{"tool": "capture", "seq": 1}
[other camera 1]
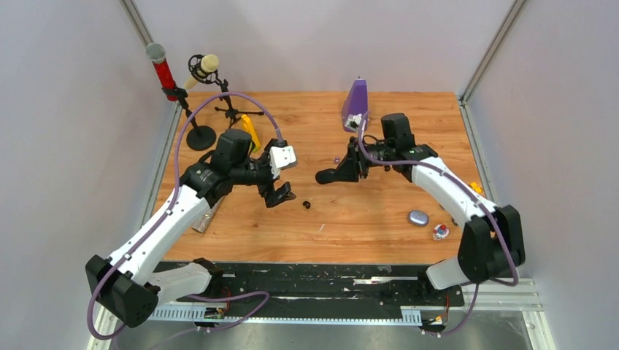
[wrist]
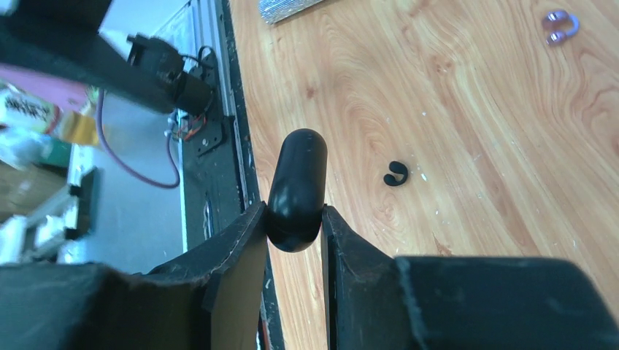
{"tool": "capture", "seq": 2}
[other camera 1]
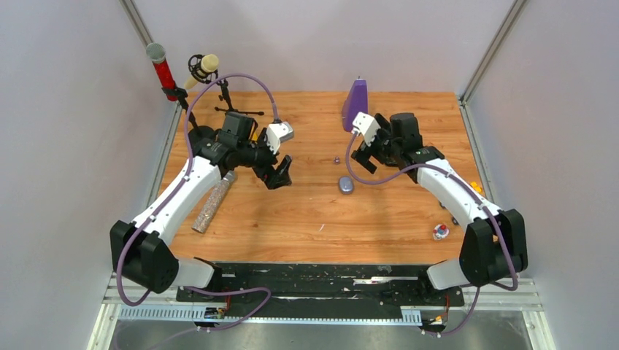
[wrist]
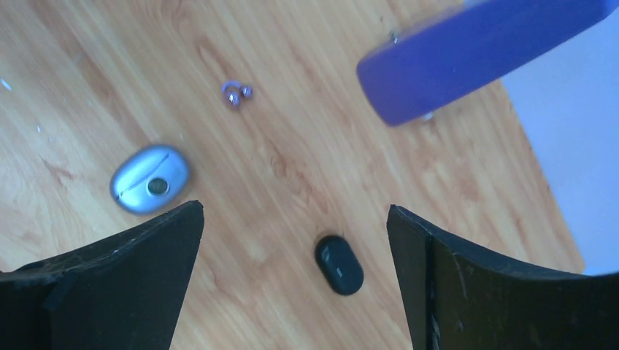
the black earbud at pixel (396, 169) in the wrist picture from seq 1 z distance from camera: 33 cm
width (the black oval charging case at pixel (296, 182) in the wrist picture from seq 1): 2 cm
